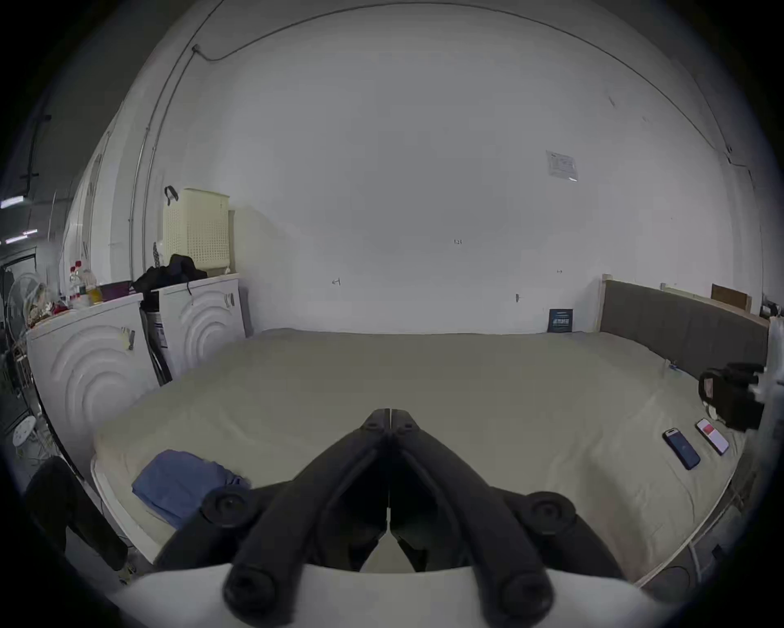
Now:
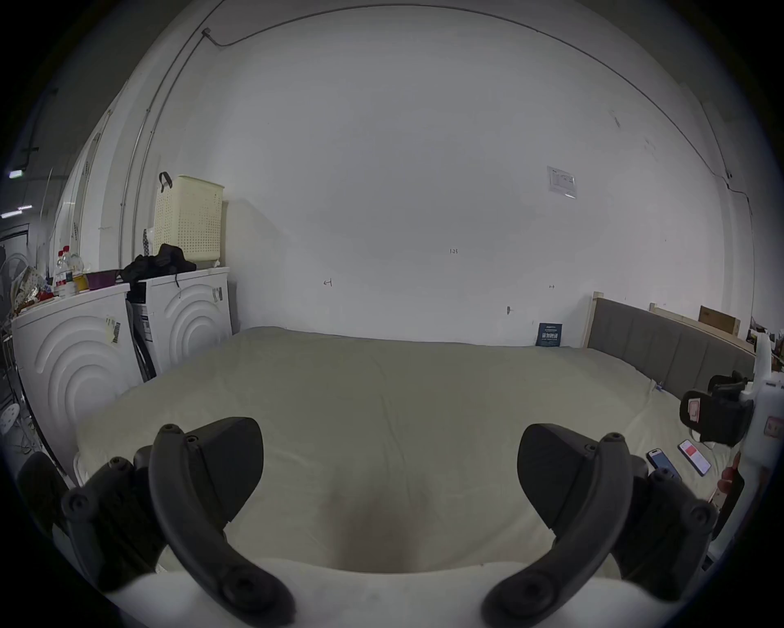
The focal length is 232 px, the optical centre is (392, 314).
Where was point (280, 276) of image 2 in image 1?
[290, 278]
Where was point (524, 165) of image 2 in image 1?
[522, 152]
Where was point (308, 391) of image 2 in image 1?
[319, 385]
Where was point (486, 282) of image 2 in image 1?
[493, 271]
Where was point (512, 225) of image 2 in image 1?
[514, 212]
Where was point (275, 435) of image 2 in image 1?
[287, 427]
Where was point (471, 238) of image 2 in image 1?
[475, 229]
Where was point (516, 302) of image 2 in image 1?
[524, 289]
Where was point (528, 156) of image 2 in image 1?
[525, 143]
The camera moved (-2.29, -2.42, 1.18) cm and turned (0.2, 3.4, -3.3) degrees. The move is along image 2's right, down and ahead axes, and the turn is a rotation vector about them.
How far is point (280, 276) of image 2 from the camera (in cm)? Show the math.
Match in image 1: (290, 278)
Lens distortion: too large to triangulate
Estimated depth ≈ 120.3 cm
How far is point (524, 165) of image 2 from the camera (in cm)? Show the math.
Match in image 1: (522, 152)
Lens distortion: too large to triangulate
Estimated depth ≈ 98.4 cm
